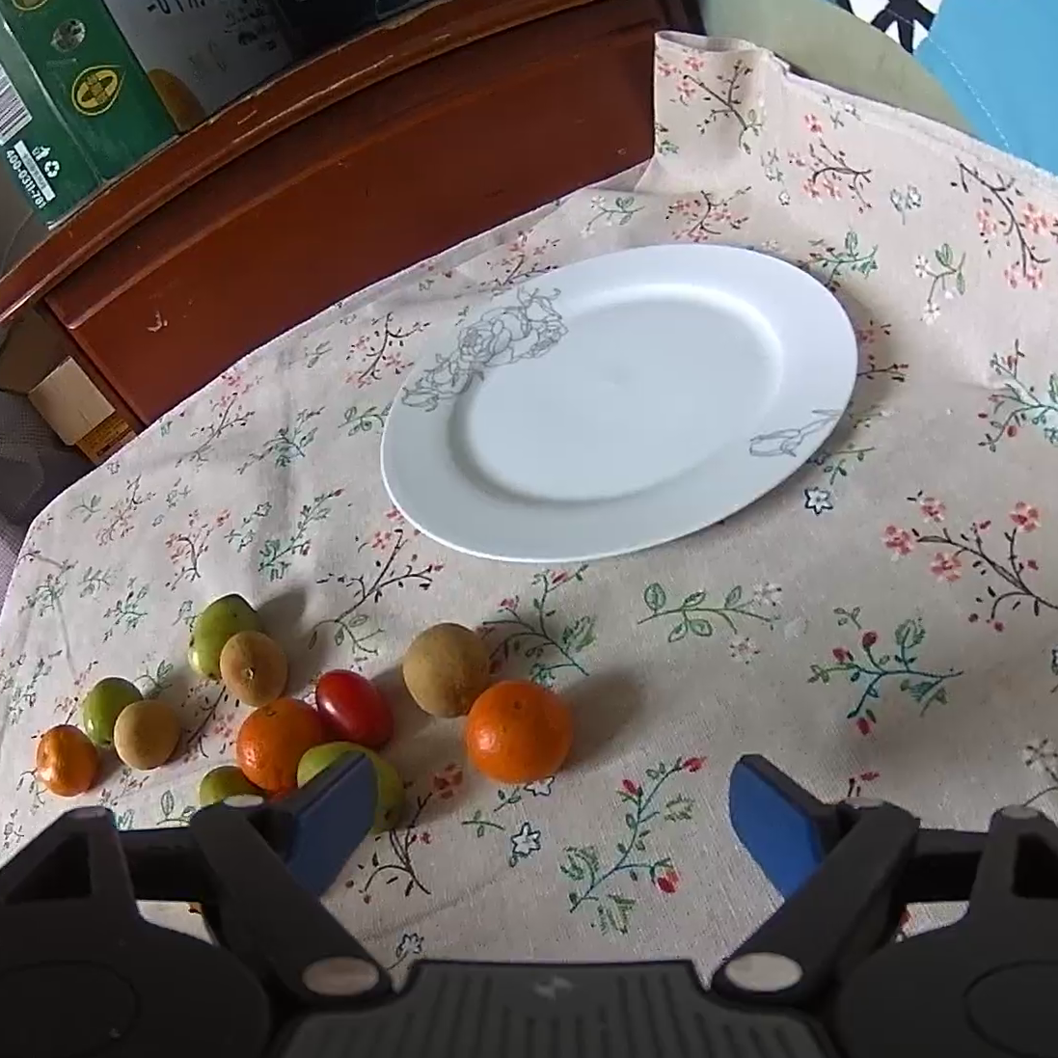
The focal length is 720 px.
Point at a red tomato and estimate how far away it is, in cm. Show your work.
Position in the image: (354, 708)
Edge pixels: (325, 672), (384, 746)
Span in the image = sqrt((384 - 325)^2 + (746 - 672)^2) = 95 px
Physical span ≈ 3.2 cm
Depth = focal length * physical span / span in the image = 720 * 3.2 / 95 = 24.3 cm
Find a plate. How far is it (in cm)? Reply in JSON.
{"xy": [465, 489], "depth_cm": 28.3}
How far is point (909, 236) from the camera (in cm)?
25.3
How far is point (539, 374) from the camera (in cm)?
32.2
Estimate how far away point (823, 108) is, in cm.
24.4
